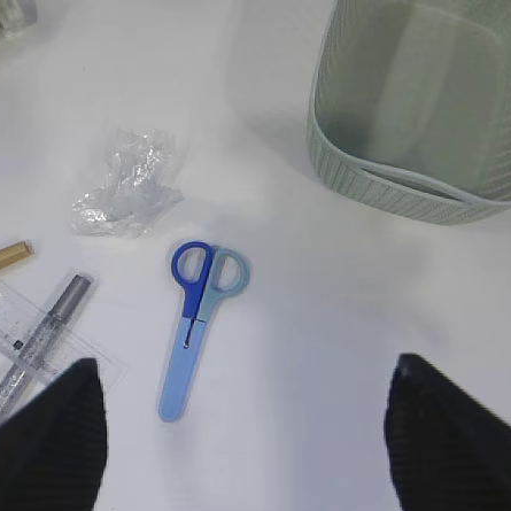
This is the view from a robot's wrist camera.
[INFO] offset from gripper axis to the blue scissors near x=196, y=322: Left by 3 cm, down by 13 cm.
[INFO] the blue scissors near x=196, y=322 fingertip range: 27 cm.
